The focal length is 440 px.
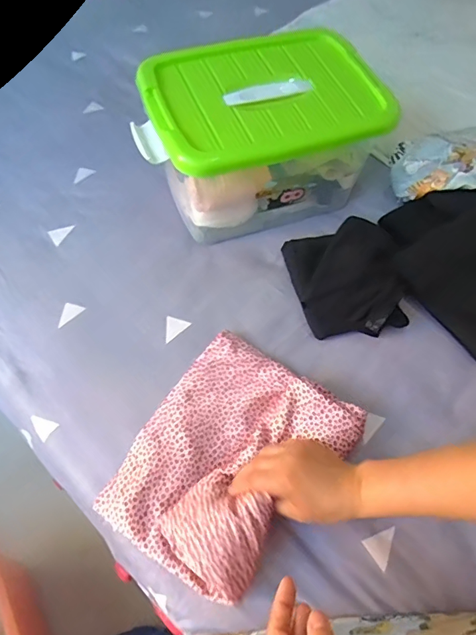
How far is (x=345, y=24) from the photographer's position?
103.3 cm

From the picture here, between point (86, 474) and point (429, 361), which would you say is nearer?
point (86, 474)

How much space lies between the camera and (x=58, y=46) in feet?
3.39

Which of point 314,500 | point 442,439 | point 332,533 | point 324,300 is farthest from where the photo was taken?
point 324,300

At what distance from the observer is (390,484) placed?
16.37 inches

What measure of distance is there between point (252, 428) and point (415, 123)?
2.167ft

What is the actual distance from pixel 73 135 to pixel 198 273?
420 millimetres

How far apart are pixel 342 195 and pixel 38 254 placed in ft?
1.66

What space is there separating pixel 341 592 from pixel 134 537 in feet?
0.75

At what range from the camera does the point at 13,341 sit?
62.7 centimetres

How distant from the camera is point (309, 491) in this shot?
0.44 m

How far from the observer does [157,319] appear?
639 millimetres

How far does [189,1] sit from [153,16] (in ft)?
0.37

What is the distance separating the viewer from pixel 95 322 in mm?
634

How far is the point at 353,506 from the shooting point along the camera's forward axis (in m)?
0.43

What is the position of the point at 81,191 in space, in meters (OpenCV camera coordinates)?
(-0.272, -0.219, 0.770)

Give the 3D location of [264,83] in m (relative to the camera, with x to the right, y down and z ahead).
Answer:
(0.039, -0.338, 0.638)

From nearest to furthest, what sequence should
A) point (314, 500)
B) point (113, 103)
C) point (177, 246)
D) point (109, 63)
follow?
1. point (314, 500)
2. point (177, 246)
3. point (113, 103)
4. point (109, 63)

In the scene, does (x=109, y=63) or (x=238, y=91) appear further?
(x=109, y=63)

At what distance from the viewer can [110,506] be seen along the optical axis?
0.50 m

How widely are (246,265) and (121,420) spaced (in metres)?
0.30

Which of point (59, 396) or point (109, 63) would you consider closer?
point (59, 396)

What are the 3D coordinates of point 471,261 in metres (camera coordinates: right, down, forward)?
(0.325, -0.078, 0.616)
